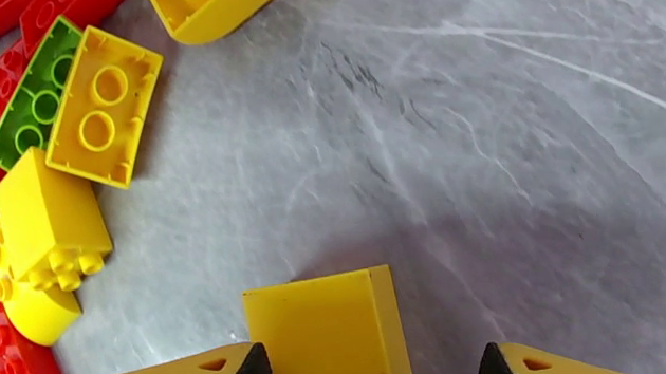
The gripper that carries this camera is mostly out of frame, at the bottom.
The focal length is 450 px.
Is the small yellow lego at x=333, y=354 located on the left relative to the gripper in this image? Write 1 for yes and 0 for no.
1
